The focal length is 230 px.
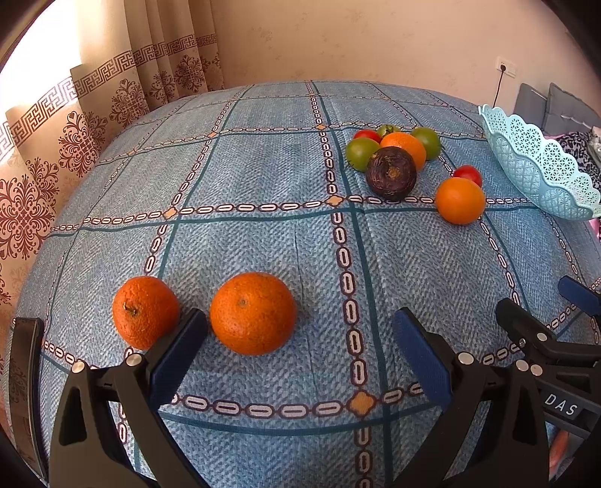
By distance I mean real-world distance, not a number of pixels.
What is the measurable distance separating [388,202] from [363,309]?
0.09 meters

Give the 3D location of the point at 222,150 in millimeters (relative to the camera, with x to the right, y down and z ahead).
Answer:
(-77, -97, 212)

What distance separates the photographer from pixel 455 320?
0.11 metres

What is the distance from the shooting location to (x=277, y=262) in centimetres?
13.5

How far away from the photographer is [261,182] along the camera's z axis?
0.18 m

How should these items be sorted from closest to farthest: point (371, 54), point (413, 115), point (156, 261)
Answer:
point (156, 261) < point (413, 115) < point (371, 54)

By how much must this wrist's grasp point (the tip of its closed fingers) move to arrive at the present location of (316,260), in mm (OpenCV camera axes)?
(11, -26, 4)

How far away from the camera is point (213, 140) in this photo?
231mm

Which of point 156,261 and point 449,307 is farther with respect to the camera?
point 156,261

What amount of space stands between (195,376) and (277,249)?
0.09 meters

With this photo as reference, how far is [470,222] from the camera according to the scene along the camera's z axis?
137 millimetres

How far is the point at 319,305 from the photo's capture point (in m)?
0.12

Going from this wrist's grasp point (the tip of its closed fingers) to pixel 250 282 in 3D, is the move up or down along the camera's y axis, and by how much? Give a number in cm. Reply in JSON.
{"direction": "up", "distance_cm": 2.0}

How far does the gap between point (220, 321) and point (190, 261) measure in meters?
0.06

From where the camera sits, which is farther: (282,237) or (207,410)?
(282,237)

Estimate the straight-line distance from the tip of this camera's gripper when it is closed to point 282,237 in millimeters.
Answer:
44

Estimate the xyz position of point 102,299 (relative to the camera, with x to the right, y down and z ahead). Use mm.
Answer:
(-137, 37, 116)

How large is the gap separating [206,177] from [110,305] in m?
0.13

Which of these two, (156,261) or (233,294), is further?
(156,261)

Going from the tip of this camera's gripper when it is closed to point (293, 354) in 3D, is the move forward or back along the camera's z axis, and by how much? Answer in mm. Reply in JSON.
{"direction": "back", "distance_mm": 27}

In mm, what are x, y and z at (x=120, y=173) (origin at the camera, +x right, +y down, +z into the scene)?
(-218, -90, 212)

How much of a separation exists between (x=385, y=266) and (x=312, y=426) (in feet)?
0.32

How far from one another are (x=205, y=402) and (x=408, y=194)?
187 millimetres

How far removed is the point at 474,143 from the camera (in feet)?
0.72

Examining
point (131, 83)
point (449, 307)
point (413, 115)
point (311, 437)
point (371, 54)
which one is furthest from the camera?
point (371, 54)

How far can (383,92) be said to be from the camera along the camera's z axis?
13.49 inches

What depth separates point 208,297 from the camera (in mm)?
122
